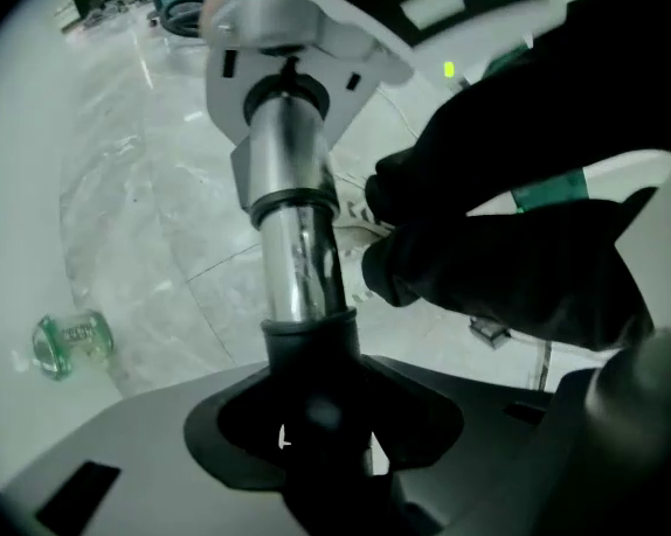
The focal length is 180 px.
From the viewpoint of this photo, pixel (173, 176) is 26.2cm away.
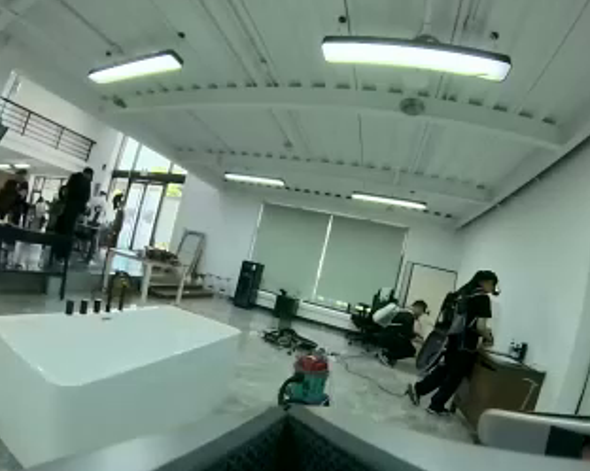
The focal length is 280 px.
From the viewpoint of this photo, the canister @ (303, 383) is 221.2cm away.
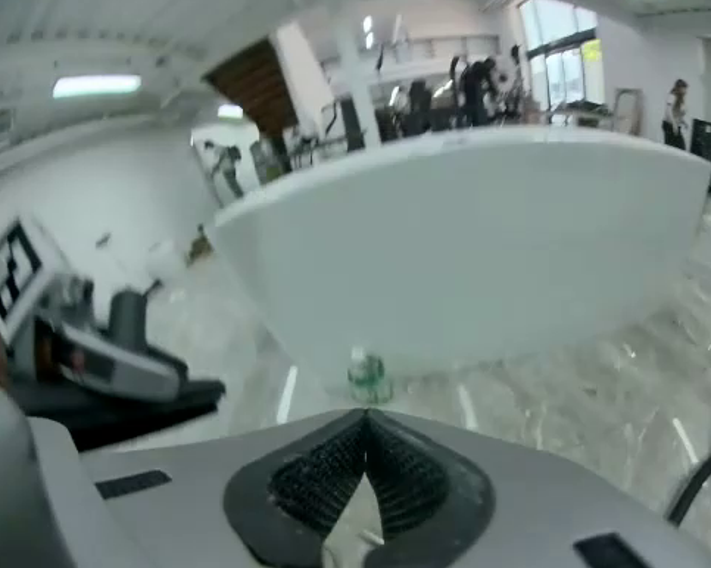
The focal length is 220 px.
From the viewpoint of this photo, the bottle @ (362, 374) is 55.8cm away.
